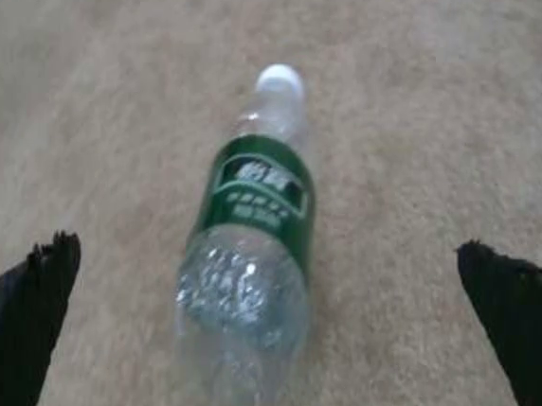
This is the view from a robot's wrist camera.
**Question:** From the camera, how far is pixel (532, 179) in centimeters?
**Answer:** 27.5 centimeters

**Question:** Note to self: check how much farther pixel (122, 81) is from the camera than pixel (417, 195). In centimeters, please.
**Answer:** 11.1 centimeters

**Question:** What is the depth value of pixel (168, 138) in centimeters?
**Answer:** 33.9 centimeters

**Question:** How far off is pixel (69, 143) from whoever took this picture in centimeters?
**Answer:** 35.2 centimeters

**Question:** By how much does the camera's distance to pixel (116, 7) exceed its distance to pixel (182, 202) in centimeters?
**Answer:** 17.2 centimeters

**Question:** Work out how far pixel (168, 138) is from pixel (116, 7). In centimeters, please.
**Answer:** 19.3 centimeters

**Question:** If you stretched a string from pixel (122, 81) straight to pixel (532, 179), how long would it be in centimeters?
**Answer:** 30.4 centimeters

